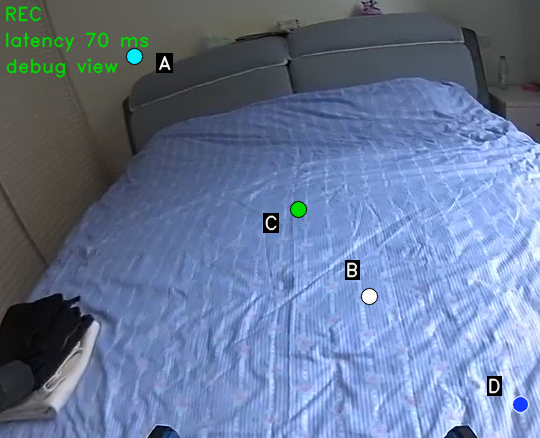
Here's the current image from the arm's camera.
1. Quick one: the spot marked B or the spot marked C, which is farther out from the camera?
The spot marked C.
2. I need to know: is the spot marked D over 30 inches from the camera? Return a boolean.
False
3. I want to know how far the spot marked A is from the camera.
Approximately 80.7 inches.
